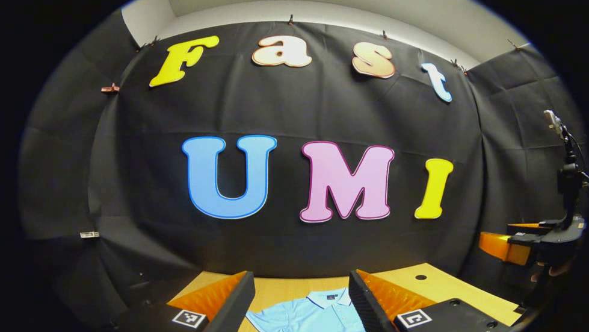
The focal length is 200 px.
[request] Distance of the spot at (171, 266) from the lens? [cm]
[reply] 59.0 centimeters
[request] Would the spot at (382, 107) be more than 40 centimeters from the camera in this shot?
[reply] yes
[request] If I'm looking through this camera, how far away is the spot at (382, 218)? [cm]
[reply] 64.9 centimeters
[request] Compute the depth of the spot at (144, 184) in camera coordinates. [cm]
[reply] 60.8 centimeters
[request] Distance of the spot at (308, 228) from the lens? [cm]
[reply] 64.1 centimeters
